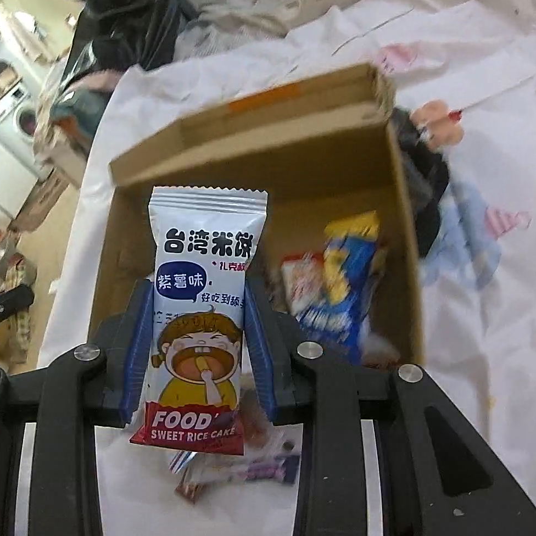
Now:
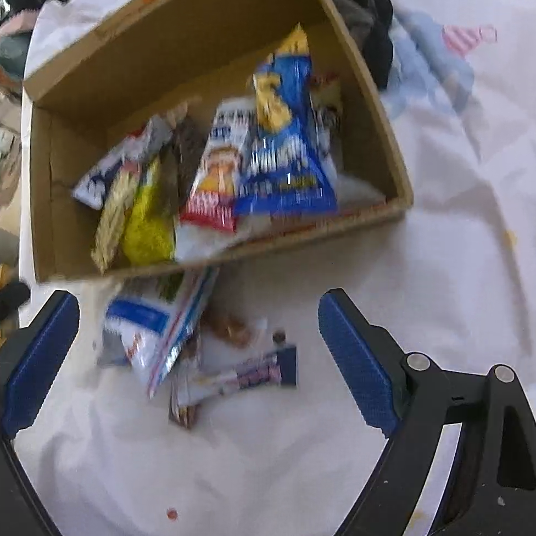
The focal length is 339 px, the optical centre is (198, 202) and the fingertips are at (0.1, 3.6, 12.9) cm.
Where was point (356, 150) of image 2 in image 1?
[388, 312]
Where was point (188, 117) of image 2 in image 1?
[258, 251]
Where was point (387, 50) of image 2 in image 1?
[436, 221]
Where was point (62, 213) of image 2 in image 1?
[121, 297]
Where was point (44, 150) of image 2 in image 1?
[117, 237]
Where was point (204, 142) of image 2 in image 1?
[269, 287]
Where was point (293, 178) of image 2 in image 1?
[334, 344]
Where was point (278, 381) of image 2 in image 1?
[280, 480]
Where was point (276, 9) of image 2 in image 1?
[353, 167]
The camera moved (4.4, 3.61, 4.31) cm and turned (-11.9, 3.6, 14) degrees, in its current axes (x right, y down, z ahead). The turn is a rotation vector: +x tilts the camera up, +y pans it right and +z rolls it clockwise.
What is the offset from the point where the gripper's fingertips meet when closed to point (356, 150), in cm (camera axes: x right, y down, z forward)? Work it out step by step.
Same point in image 1: (388, 312)
Lens distortion: too large to triangulate
Depth ≈ 21.6 cm
Right of the camera ≈ 11.1 cm
Down from the camera ≈ -3.6 cm
From the fingertips = (right, down, depth) - fingertips = (11.1, -3.6, 21.6) - (0.1, 3.6, 12.9) = (11.0, -7.2, 8.7) cm
Between the fingers? no
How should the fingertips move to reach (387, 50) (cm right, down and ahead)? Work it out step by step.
Same point in image 1: (436, 221)
Lens distortion: too large to triangulate
Depth ≈ 21.7 cm
Right of the camera ≈ 15.0 cm
Down from the camera ≈ -12.0 cm
From the fingertips = (right, down, depth) - fingertips = (15.0, -12.0, 21.7) - (0.1, 3.6, 12.9) = (14.9, -15.6, 8.8) cm
Between the fingers? no
